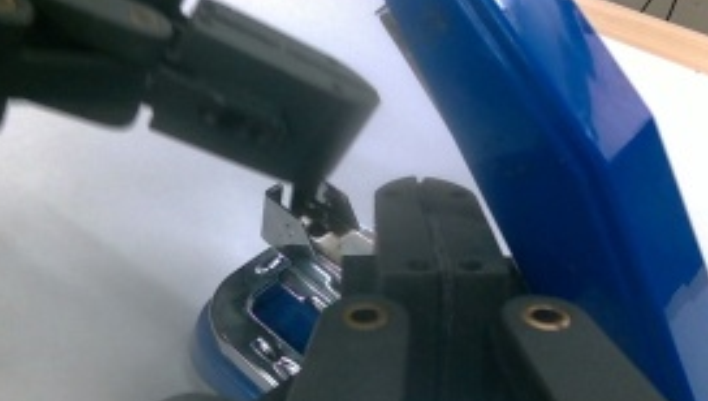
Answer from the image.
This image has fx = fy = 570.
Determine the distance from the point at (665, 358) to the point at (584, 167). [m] 0.026 m
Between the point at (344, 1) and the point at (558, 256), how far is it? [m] 0.251 m
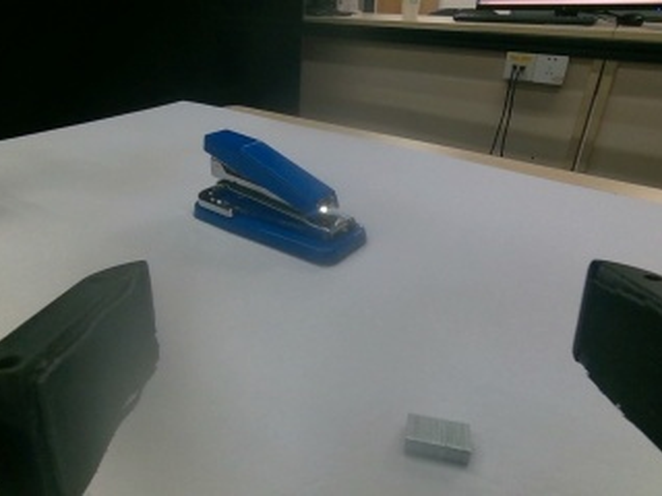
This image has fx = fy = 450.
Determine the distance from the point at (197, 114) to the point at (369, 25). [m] 1.129 m
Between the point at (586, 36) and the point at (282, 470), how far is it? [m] 1.471 m
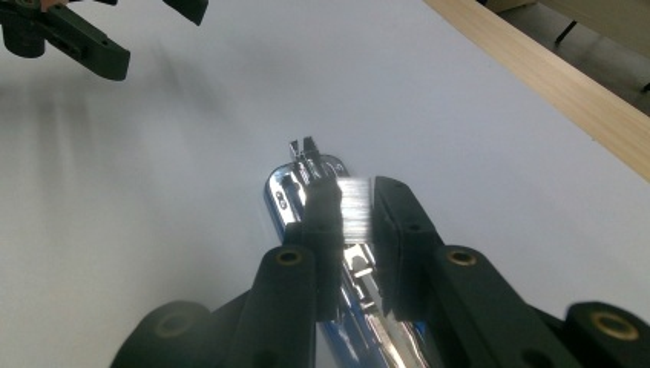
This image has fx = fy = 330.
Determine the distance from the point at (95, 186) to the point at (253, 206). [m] 0.114 m
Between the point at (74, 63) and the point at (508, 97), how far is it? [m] 0.406 m
